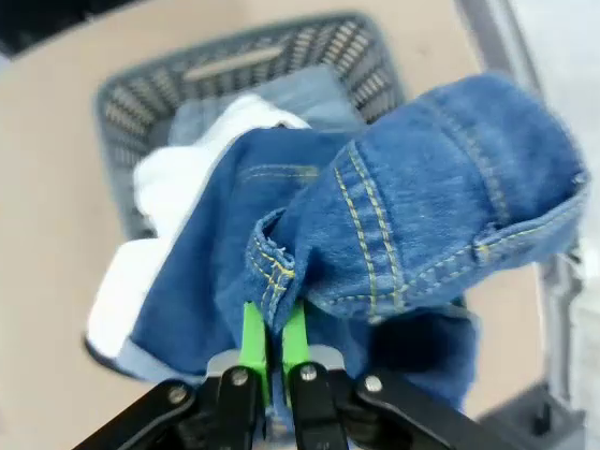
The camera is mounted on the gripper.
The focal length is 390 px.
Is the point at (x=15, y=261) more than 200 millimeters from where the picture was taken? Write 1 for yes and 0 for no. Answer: 1
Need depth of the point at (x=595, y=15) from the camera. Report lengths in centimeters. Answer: approximately 92.3 centimeters
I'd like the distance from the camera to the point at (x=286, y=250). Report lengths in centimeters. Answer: approximately 13.4 centimeters
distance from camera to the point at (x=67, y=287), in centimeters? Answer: approximately 35.7 centimeters
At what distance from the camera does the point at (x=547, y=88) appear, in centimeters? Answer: approximately 130.9 centimeters
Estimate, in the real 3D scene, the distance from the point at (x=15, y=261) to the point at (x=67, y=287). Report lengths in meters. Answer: approximately 0.072 meters
